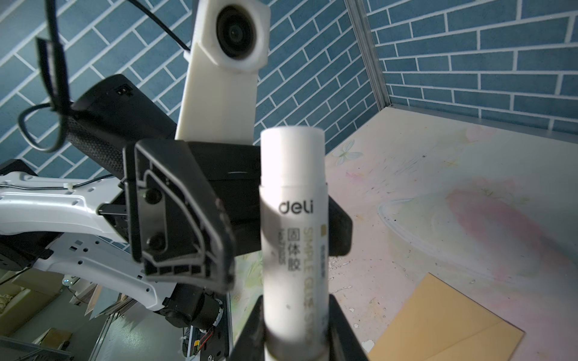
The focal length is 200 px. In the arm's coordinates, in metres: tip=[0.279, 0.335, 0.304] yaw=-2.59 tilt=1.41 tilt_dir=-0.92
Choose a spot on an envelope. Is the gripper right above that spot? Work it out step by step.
Envelope: at (442, 327)
Spot straight below the gripper: (291, 305)
Offset right in the image: about 0.073 m
Offset up in the image: about 0.068 m (measured in the arm's xy plane; from this camera angle, the point appears below the landing spot)
Image right, in the arm's axes = (cos(yaw), sin(yaw)) = (cos(-2.59), sin(-2.59)) = (-0.852, -0.524)
Image up, in the arm's axes = (-sin(yaw), cos(yaw)) = (0.524, -0.852)
Move = offset right * image right + offset up * image up = 0.073 * (-0.852, -0.524) + 0.068 * (0.524, -0.852) = (-0.027, -0.096) m
Target = tip + move = (0.279, 0.335) + (-0.027, -0.096) = (0.252, 0.239) m
Distance to move = sqrt((-0.027)^2 + (-0.096)^2) = 0.100 m
Lined up (within 0.02 m)? 0.100 >= 0.02, so no
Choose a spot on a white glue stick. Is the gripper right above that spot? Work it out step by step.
White glue stick: at (293, 186)
Spot straight below the gripper: (291, 305)
Offset right in the image: about 0.029 m
Offset up in the image: about 0.010 m
Image right, in the arm's axes = (cos(yaw), sin(yaw)) = (cos(-2.59), sin(-2.59)) = (-0.852, -0.524)
Image up, in the arm's axes = (-sin(yaw), cos(yaw)) = (0.524, -0.852)
Move = offset right * image right + offset up * image up = 0.029 * (-0.852, -0.524) + 0.010 * (0.524, -0.852) = (-0.019, -0.024) m
Target = tip + move = (0.279, 0.335) + (-0.019, -0.024) = (0.260, 0.311) m
Distance to move = sqrt((-0.019)^2 + (-0.024)^2) = 0.031 m
Lined up (within 0.02 m)? 0.031 >= 0.02, so no
